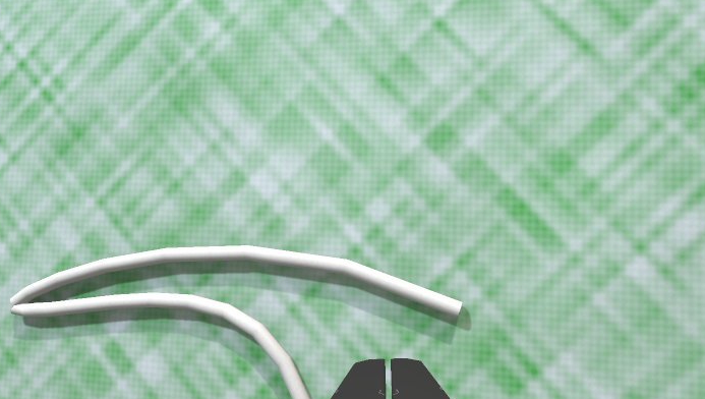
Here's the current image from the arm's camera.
Looking at this photo, what's the depth of the point at column 279, row 107? Tell me briefly.
Close to 5.1 inches.
Range to the point at column 314, row 51? Tell me briefly.
Approximately 5.1 inches.
What is the distance between the camera and the point at column 570, row 339? Answer in a sentence.
The depth is 4.2 inches.
is the camera less than 3 inches away from the point at column 245, row 359
(Y/N)
N
Camera distance of the point at column 505, row 208? Tell me briefly.
4.5 inches from the camera.
